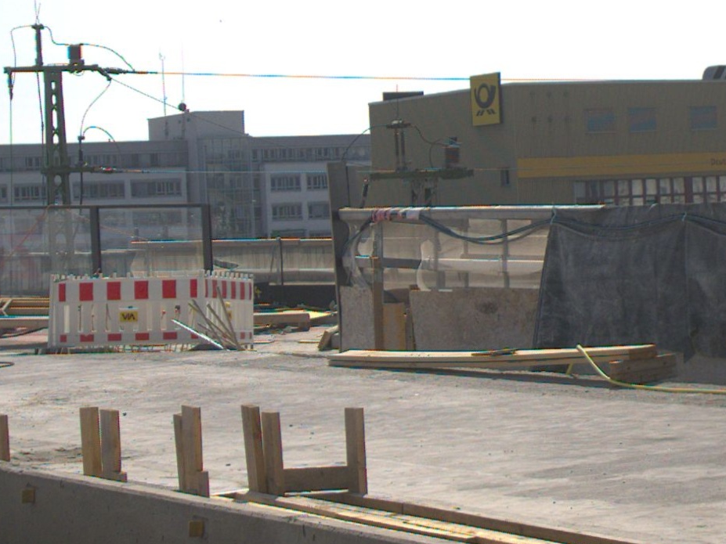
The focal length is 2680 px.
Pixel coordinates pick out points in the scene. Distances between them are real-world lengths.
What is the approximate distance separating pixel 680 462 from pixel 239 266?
29.6 m

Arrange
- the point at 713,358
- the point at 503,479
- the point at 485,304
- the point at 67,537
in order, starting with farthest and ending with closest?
1. the point at 485,304
2. the point at 713,358
3. the point at 503,479
4. the point at 67,537

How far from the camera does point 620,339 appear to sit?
23.7 metres

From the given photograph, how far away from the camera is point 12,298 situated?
4419 centimetres

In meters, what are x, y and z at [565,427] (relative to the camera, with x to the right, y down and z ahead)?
(1.39, 1.06, 18.43)

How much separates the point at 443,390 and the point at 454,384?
0.46 meters

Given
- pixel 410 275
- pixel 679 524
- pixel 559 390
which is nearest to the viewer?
pixel 679 524

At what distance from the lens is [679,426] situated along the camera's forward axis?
58.9 ft

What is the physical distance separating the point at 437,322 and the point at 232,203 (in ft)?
60.7

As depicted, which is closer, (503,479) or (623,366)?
(503,479)

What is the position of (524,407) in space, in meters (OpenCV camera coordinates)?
(1.20, 1.00, 20.02)

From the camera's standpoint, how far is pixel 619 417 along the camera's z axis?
1876 centimetres

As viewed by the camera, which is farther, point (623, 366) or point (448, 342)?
point (448, 342)

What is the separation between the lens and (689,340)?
22.8 m

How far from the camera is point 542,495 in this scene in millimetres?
14946

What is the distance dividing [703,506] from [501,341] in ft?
37.2

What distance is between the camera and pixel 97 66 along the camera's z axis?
60903mm

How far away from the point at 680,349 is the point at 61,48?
128 ft

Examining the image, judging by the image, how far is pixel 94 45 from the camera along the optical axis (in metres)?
60.9

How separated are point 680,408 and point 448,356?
186 inches

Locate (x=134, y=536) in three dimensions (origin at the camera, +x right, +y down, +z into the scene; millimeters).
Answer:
(-848, 975, 9950)

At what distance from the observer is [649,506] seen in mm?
14395

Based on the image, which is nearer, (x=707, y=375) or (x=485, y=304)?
(x=707, y=375)
